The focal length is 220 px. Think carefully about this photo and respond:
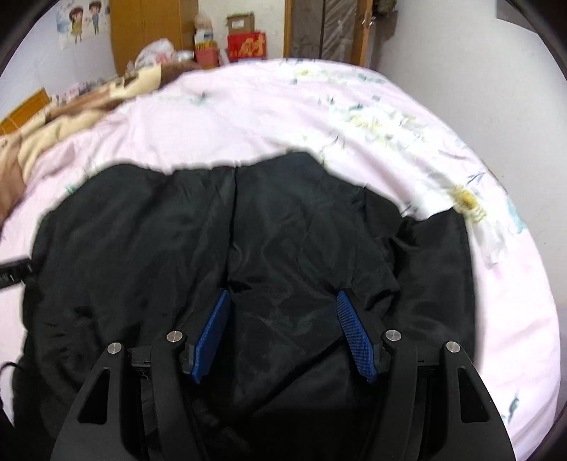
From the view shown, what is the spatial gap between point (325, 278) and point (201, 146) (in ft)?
0.964

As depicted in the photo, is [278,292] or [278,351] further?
[278,292]

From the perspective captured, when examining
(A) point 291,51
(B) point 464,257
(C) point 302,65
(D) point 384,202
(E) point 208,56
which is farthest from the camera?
(A) point 291,51

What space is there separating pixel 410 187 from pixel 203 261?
0.233 m

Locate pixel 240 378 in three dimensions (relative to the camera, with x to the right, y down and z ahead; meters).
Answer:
(-0.019, 0.064, 0.084)

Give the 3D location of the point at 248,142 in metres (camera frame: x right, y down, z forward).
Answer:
(-0.052, -0.144, 0.307)

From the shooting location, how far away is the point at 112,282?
11.0cm

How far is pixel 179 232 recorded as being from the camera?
140 mm

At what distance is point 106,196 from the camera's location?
15.4 centimetres

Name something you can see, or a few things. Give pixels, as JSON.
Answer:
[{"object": "red box", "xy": [247, 46]}]

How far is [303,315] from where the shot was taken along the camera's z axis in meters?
0.110

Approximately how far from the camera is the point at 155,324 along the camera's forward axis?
10.5cm

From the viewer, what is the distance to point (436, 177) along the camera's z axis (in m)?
0.223

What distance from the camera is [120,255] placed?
12.2 centimetres

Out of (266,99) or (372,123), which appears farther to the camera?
(266,99)

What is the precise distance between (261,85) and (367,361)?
66.4cm

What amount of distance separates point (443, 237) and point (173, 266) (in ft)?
0.599

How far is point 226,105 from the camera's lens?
0.408 metres
